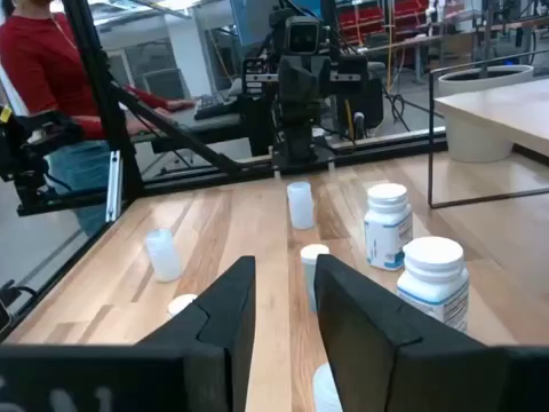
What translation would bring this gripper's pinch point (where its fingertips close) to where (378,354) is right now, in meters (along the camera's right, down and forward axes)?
(0.014, 0.007, -0.042)

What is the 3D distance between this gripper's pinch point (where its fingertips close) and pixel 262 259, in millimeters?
364

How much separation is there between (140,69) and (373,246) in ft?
12.350

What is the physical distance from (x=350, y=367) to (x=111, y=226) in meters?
0.665

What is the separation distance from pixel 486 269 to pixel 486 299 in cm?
4.9

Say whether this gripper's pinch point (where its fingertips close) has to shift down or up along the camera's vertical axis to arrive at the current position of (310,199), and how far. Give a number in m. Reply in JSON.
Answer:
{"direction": "up", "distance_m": 0.028}

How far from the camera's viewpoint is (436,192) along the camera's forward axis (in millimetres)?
561

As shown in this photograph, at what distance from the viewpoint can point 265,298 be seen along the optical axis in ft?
1.303

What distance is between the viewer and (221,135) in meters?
1.169

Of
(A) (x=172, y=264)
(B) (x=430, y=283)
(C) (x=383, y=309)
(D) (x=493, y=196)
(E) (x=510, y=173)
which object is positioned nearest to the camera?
(C) (x=383, y=309)

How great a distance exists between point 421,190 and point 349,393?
1.785 feet

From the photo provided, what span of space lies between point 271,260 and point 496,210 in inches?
11.58

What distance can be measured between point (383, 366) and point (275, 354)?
0.909 feet

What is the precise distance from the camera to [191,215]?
0.644 meters

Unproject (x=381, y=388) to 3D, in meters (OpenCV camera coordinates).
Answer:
(0.019, 0.032, 0.066)

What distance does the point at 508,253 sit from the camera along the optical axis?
0.400m

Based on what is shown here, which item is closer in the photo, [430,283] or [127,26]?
[430,283]

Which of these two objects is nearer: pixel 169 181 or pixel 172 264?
pixel 172 264

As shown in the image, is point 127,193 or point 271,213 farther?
point 127,193

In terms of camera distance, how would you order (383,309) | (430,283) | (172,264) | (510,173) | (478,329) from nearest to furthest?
(383,309) → (430,283) → (478,329) → (172,264) → (510,173)

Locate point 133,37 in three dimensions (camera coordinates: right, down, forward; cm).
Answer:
(-136.6, -162.8, 349.5)

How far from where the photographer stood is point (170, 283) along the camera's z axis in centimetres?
45.3

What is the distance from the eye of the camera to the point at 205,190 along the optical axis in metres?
0.758

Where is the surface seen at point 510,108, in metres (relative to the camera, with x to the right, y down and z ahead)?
(0.216, -0.090, 0.351)

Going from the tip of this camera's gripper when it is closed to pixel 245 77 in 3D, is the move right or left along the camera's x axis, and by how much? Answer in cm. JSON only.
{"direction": "left", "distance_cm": 4.8}

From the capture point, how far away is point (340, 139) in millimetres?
836

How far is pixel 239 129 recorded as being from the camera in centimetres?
116.9
